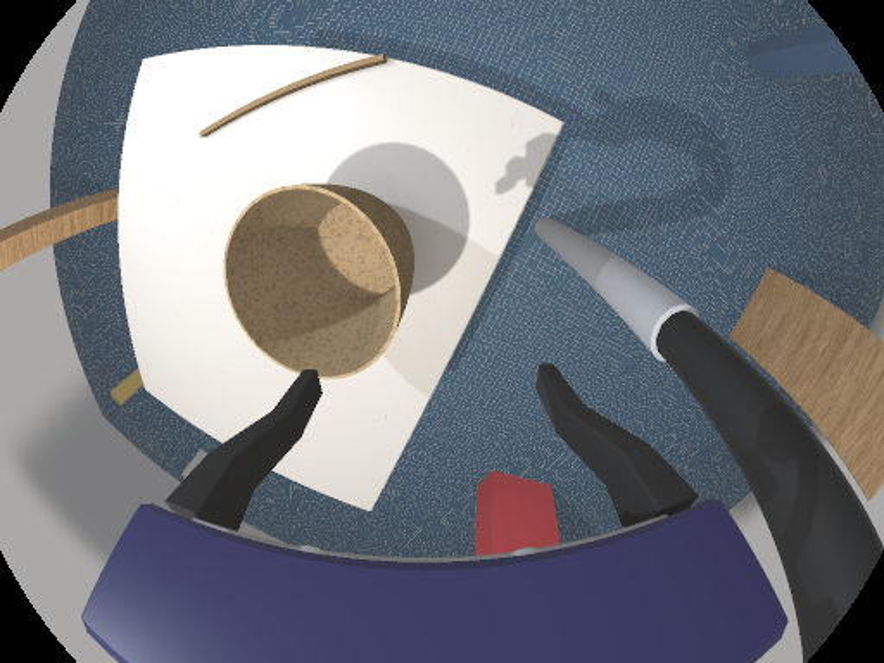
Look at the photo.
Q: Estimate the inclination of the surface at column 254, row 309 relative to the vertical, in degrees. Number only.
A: 2
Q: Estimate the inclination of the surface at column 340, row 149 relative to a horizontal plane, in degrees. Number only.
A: 0
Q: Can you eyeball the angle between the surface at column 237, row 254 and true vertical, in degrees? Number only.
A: 1
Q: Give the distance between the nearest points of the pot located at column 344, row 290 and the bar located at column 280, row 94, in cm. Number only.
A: 15
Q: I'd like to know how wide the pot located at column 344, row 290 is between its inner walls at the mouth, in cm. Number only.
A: 16
